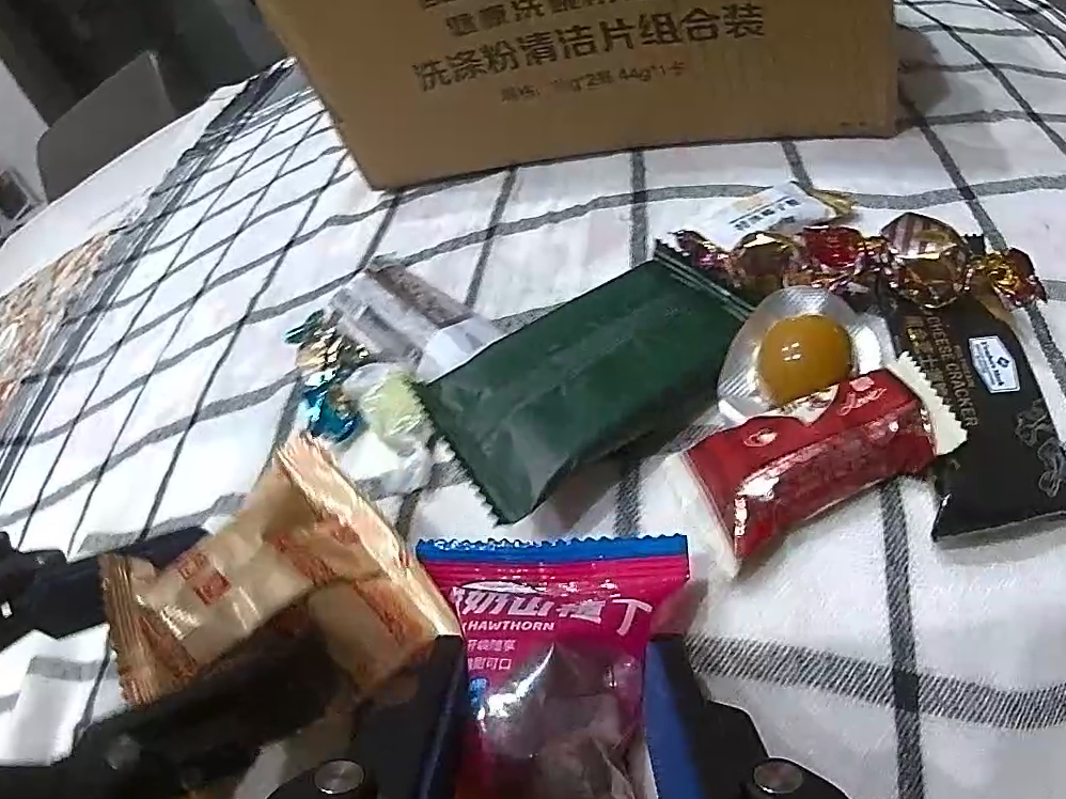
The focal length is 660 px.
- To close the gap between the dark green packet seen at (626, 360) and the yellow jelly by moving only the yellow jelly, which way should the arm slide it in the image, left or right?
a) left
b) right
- a
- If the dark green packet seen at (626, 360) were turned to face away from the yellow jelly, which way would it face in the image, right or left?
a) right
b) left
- b
